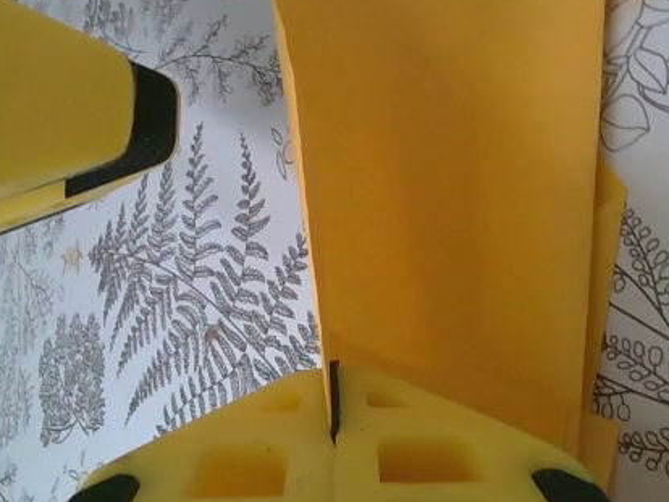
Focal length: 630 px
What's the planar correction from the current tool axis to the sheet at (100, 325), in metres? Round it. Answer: left by 0.09 and down by 0.09
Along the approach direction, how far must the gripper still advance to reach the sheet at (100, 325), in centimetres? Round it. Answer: 12
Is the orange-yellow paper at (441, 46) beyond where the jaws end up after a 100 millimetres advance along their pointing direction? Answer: no
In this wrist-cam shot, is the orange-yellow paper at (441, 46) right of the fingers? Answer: yes
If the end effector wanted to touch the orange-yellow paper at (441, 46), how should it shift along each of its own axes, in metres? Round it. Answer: right by 0.02, up by 0.04 and forward by 0.06
